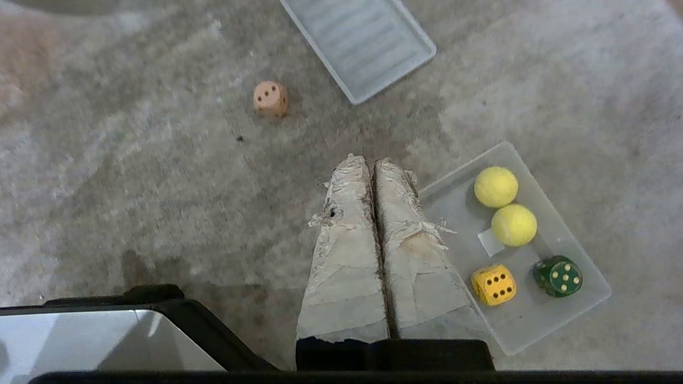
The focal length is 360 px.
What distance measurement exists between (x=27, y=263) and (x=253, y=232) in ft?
1.411

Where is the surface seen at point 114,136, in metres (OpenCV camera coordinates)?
(-0.435, -0.105, 0.676)

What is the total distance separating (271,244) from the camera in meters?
0.623

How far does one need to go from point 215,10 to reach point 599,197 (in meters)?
0.783

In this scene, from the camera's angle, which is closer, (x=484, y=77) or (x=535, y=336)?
(x=535, y=336)

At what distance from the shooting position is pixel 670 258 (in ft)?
1.883

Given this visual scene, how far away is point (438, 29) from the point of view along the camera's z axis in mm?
662

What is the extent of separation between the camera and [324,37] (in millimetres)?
675

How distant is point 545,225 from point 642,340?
0.244 metres

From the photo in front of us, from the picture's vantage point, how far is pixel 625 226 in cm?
58.6

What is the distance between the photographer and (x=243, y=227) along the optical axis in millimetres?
631

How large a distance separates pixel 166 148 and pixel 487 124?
0.586 meters

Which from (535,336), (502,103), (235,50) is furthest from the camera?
(235,50)

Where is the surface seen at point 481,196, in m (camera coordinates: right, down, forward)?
(0.222, 0.007, 0.570)

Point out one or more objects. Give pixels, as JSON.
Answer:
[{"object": "ribbed clear lid", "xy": [358, 39]}]

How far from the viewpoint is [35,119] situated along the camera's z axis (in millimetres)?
695

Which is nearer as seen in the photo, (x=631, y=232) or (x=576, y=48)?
(x=631, y=232)

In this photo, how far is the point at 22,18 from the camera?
2.408 feet
